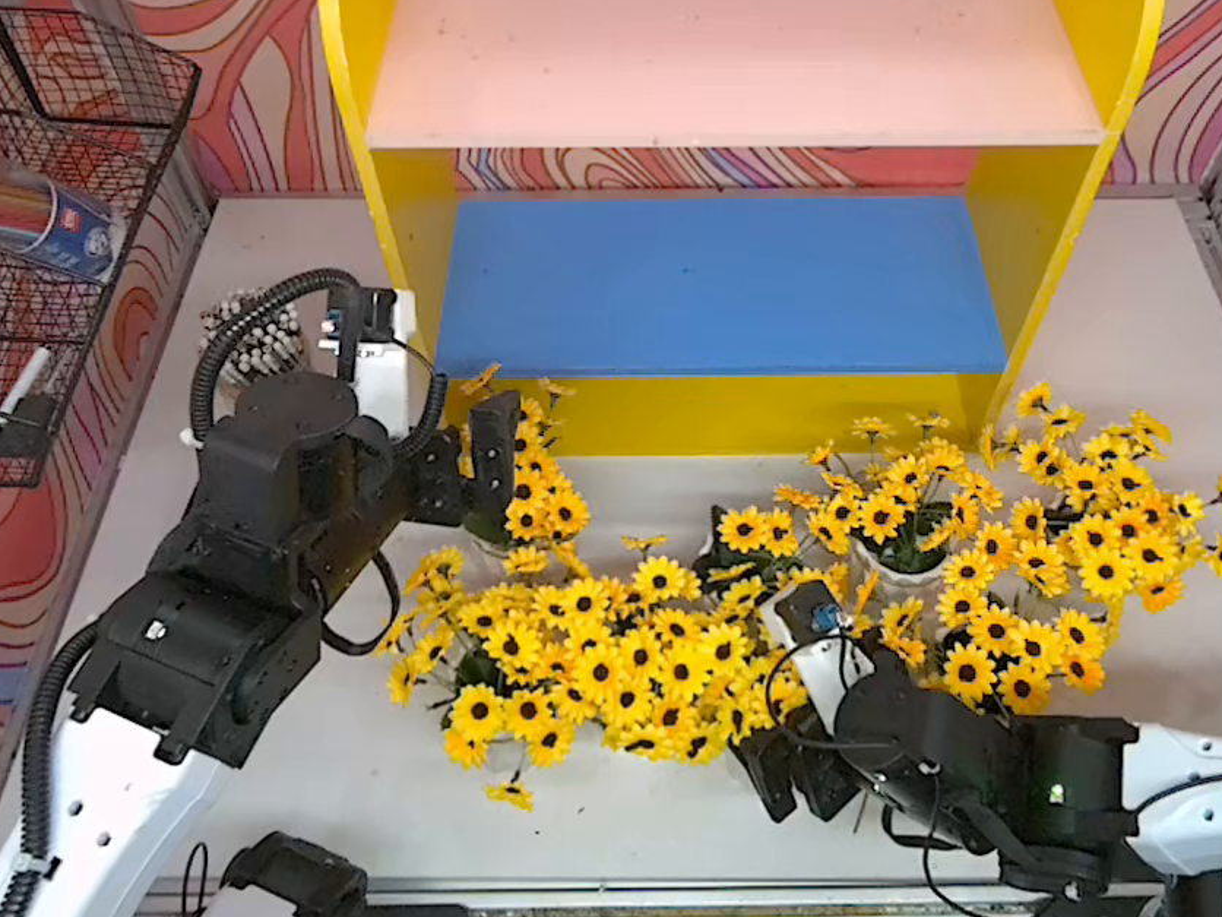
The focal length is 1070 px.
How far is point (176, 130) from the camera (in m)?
0.913
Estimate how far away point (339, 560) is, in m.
0.577
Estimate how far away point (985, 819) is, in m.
0.588
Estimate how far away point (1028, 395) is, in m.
0.896
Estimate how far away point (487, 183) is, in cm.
124.9
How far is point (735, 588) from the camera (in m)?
0.794
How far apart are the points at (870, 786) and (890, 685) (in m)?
0.054
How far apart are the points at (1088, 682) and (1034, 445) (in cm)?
18.4
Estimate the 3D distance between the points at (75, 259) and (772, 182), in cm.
74.7
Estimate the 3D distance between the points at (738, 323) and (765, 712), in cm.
33.4
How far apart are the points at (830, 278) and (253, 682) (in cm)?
61.6
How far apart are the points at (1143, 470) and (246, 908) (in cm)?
70.1
